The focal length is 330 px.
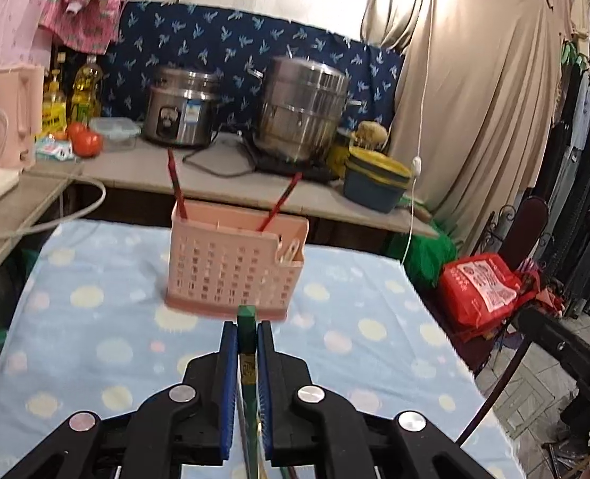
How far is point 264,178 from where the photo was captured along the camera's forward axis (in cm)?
94.9

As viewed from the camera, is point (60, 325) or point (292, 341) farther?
point (292, 341)

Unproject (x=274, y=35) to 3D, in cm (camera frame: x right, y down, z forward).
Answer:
(-5.1, -78.3, 108.6)

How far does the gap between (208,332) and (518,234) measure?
4.455 ft

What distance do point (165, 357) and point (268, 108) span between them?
2.611 feet

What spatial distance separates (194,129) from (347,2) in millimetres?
926

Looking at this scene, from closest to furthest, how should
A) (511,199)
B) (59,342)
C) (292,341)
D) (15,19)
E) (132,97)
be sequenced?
(59,342) < (292,341) < (15,19) < (132,97) < (511,199)

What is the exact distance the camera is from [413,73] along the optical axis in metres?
1.11

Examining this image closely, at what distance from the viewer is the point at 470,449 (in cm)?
34.2

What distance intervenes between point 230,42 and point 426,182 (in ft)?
3.27

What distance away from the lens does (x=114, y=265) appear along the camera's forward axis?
1.549ft

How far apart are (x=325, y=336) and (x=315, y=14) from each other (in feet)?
4.30

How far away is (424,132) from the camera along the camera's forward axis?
4.079 ft

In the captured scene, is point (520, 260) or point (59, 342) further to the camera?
point (520, 260)

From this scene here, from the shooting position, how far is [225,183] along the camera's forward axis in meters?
0.83

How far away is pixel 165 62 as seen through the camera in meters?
1.05

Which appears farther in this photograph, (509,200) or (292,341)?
(509,200)

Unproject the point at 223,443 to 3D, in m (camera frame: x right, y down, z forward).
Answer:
(-0.014, 0.044, 0.060)

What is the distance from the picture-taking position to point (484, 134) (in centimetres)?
121.6

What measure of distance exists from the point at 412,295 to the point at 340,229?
410 mm

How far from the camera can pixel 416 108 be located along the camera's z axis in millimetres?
1189

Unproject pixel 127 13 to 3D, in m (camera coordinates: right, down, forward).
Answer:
(-0.587, -0.866, 0.893)

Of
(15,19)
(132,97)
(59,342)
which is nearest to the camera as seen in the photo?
(59,342)
